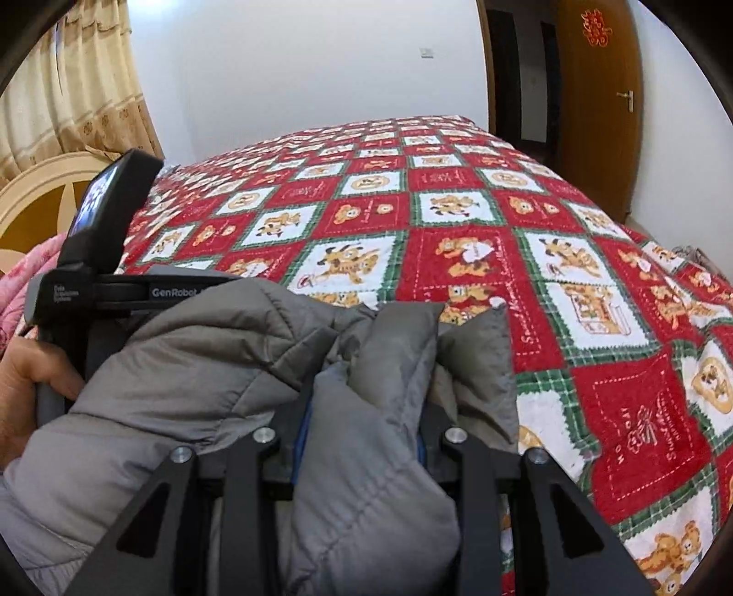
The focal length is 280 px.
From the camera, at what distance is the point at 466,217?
246 millimetres

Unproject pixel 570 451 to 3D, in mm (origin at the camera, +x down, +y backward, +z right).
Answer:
(63, -89, 96)

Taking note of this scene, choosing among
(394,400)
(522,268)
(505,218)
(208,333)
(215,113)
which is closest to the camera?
(394,400)

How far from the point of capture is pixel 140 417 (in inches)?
3.94

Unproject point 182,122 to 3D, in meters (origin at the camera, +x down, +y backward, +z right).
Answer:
(-1.667, -1.676, -1.543)

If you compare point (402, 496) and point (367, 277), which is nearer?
point (402, 496)

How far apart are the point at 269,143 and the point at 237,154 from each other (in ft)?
0.465

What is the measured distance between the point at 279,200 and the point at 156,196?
0.715 metres

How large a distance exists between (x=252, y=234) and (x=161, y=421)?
23.8 cm

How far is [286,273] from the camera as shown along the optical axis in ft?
0.723

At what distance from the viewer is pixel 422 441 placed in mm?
82

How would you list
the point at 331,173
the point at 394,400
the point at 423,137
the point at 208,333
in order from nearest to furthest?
the point at 394,400 < the point at 208,333 < the point at 331,173 < the point at 423,137

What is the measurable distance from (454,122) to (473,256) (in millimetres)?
888

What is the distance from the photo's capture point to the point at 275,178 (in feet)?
1.451

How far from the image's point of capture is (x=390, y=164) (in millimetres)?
407

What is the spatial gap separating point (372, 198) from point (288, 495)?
30.3 centimetres

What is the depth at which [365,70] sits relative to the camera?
1.454 m

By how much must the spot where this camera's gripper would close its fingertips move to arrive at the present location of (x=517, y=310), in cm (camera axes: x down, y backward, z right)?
(-3.8, -2.6, 9.8)

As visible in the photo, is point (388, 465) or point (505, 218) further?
point (505, 218)

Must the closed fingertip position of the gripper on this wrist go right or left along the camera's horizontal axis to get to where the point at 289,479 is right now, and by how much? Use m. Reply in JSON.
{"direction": "left", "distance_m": 0.020}

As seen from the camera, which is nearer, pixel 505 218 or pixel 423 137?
pixel 505 218

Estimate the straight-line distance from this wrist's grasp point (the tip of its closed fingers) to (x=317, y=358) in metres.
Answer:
0.025

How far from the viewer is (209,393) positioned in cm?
11.5

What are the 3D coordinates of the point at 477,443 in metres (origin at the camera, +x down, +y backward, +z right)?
(0.039, -0.073, 0.036)

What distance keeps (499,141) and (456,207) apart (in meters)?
0.474

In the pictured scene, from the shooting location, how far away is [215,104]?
1.611 meters

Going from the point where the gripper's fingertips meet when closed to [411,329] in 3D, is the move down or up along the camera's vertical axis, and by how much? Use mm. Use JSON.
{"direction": "up", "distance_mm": 29}
